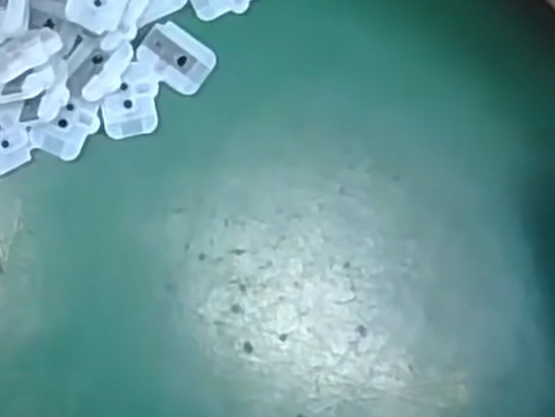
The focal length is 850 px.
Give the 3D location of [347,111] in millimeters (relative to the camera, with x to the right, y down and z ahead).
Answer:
(20, -29, 262)

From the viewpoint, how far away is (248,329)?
254 millimetres

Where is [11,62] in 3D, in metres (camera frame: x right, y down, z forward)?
(-0.072, -0.039, 0.218)

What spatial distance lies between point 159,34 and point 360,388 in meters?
0.12

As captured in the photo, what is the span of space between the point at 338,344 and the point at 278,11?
100 mm

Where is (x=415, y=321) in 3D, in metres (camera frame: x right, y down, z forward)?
(0.039, 0.033, 0.268)

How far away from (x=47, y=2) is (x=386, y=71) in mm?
104

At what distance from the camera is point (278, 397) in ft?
0.84

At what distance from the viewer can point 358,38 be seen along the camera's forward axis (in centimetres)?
26.3

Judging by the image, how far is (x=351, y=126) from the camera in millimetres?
261

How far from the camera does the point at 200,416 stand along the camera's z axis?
250mm

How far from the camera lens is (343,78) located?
0.858 feet

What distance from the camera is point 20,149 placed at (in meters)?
0.23

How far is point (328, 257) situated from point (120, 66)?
8.4 cm

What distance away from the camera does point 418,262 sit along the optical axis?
26.9 centimetres

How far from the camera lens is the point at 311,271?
0.849ft
